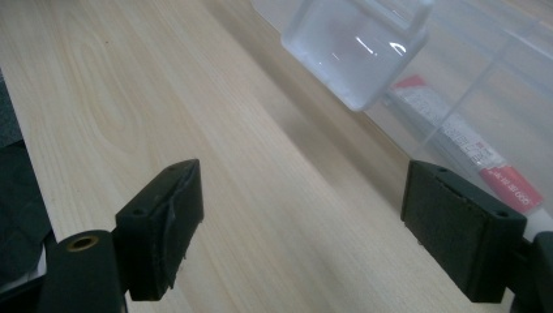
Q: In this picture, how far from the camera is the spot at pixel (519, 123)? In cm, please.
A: about 20.0 centimeters
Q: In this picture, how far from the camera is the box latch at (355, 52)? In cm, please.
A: about 14.5 centimeters
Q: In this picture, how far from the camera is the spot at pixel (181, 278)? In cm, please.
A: about 15.9 centimeters
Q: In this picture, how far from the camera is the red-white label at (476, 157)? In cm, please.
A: about 16.7 centimeters
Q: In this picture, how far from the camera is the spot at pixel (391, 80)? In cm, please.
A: about 13.4 centimeters
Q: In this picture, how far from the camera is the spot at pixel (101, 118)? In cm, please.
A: about 21.2 centimeters
